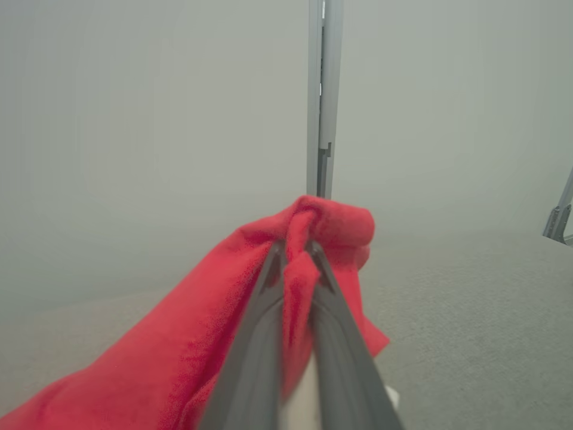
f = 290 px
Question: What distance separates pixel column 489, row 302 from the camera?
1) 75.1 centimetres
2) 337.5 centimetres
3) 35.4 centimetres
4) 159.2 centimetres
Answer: 3

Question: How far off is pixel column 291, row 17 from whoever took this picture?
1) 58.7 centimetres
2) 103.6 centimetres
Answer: 1

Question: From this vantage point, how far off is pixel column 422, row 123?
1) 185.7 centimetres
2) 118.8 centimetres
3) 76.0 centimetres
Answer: 3

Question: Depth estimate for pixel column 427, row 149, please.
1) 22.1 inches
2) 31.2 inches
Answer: 2

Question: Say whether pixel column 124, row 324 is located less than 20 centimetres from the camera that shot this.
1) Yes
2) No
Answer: 2

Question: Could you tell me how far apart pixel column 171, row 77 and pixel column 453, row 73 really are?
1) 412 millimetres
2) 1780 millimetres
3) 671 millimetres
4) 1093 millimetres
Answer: 3

